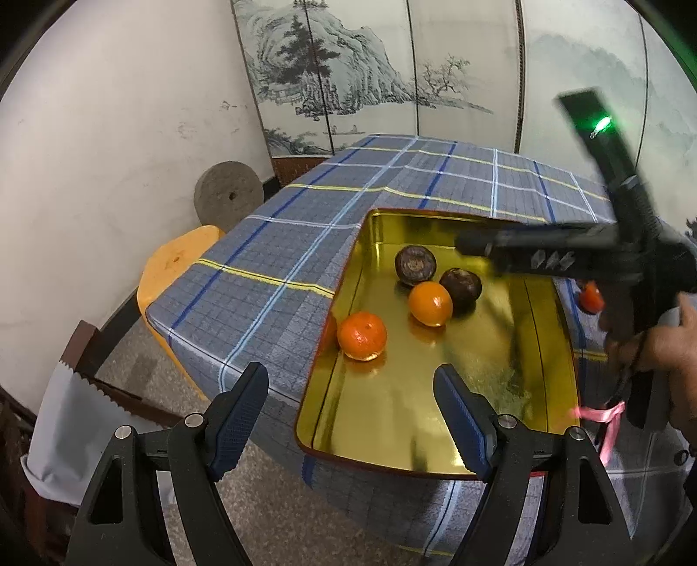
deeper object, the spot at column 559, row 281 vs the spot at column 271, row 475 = The spot at column 271, row 475
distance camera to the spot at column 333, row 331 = 19.2 centimeters
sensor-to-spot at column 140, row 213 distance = 101.3 centimeters
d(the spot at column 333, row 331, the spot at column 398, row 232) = 14.5 centimeters
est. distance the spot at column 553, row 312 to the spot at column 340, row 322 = 17.5 centimeters
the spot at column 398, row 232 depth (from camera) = 28.2 centimeters
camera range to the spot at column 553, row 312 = 16.8 centimeters
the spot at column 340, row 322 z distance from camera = 20.9 centimeters
